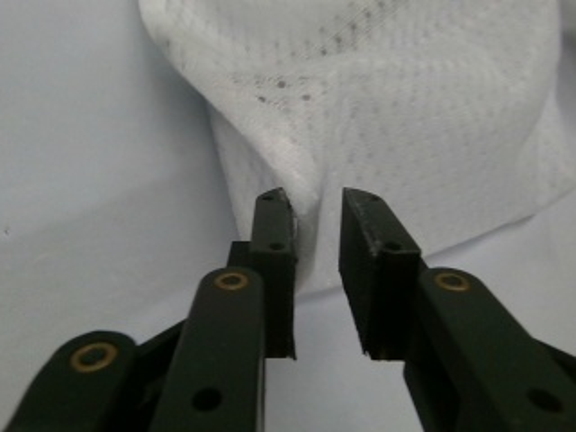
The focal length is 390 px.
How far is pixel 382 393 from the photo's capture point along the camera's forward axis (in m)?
0.143

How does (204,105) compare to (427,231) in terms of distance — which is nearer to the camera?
(204,105)

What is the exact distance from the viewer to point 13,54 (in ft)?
0.415

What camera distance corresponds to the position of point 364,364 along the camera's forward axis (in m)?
0.143

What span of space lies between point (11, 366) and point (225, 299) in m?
0.074

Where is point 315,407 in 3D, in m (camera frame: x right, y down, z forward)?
(0.009, 0.064, 0.131)

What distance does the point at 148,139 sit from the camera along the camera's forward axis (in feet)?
0.449

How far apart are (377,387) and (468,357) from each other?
3.82 inches

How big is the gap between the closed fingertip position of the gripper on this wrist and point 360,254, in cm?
2.8

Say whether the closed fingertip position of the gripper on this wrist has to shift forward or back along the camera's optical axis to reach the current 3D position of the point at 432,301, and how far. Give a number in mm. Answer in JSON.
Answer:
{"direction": "back", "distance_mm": 43}

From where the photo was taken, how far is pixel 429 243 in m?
0.172

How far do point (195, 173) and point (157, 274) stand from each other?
39 mm

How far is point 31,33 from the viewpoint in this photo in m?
0.131

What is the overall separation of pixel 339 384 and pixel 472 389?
0.091m

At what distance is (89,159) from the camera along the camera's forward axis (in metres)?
0.126

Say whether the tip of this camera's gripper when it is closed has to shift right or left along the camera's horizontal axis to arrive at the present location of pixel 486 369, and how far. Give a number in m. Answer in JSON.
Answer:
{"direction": "right", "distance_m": 0.020}

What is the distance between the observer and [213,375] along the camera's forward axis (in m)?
0.052

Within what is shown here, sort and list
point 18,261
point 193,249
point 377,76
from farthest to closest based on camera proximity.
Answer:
1. point 377,76
2. point 193,249
3. point 18,261

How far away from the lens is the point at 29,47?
0.425ft

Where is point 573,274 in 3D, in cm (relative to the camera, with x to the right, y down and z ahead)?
(15.5, 3.2, 21.5)

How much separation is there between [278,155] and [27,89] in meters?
0.086

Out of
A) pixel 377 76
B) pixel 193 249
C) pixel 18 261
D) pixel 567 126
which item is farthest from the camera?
pixel 567 126

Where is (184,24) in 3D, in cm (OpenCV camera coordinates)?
(-3.8, -7.0, 14.2)

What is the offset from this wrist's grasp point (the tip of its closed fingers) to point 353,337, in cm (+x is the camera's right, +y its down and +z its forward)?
(1.7, 4.3, 3.3)

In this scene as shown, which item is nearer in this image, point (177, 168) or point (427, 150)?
point (177, 168)

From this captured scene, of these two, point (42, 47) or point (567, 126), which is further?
point (567, 126)
